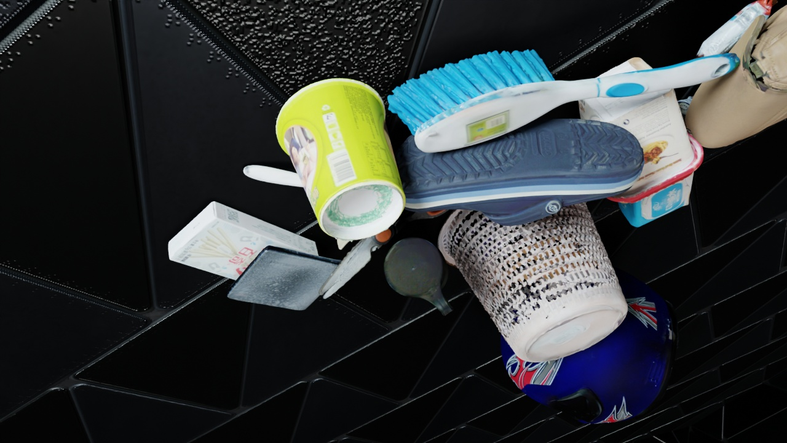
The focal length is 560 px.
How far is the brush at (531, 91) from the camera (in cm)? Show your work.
Opposite edges: (415, 144), (736, 56)
Actual span across the view ≈ 32.0 cm
Span in pixels = √((736 - 415)² + (144 - 56)²) = 333 px
Depth = focal length · actual span / span in pixels = 560 · 32.0 / 333 = 53.8 cm
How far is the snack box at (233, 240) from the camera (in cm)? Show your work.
Opposite edges: (197, 215), (318, 255)
Actual span across the view ≈ 15.0 cm
Span in pixels = √((318 - 197)² + (255 - 215)²) = 127 px
Depth = focal length · actual span / span in pixels = 560 · 15.0 / 127 = 66.1 cm
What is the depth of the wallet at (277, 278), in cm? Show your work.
Opposite edges: (228, 297), (339, 262)
Actual span across the view ≈ 14.4 cm
Span in pixels = √((339 - 228)² + (297 - 262)²) = 116 px
Depth = focal length · actual span / span in pixels = 560 · 14.4 / 116 = 69.5 cm
